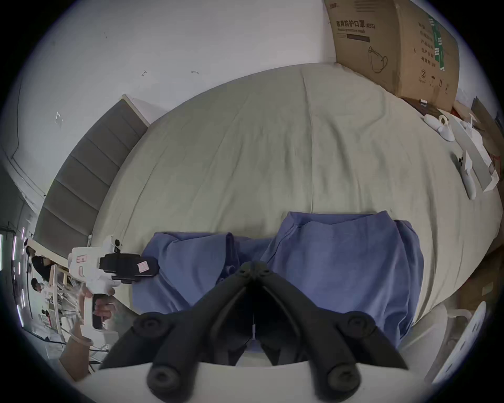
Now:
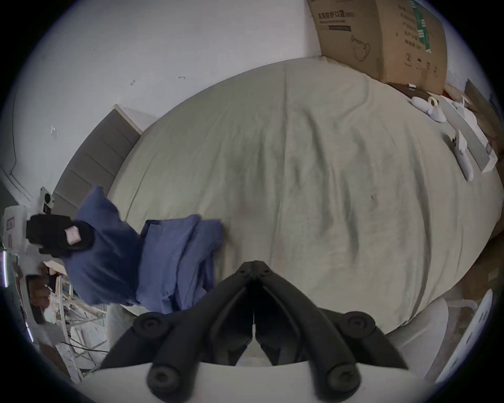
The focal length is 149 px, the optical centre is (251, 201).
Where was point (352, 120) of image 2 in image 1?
[373, 134]
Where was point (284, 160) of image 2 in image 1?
[312, 167]
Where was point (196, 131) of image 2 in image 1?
[213, 127]
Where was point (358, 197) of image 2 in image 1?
[380, 209]
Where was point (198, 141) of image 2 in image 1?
[215, 138]
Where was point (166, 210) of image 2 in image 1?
[181, 208]
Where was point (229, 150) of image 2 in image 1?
[252, 150]
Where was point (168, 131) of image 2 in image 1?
[179, 125]
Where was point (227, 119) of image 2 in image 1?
[246, 118]
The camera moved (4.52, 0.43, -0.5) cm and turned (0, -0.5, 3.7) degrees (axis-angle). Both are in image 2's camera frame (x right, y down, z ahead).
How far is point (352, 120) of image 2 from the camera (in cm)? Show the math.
Match in image 1: (373, 134)
Lens distortion: too large to triangulate
Depth ≈ 23.2 cm
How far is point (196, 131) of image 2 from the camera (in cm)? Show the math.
Match in image 1: (213, 127)
Lens distortion: too large to triangulate
Depth ≈ 42.6 cm
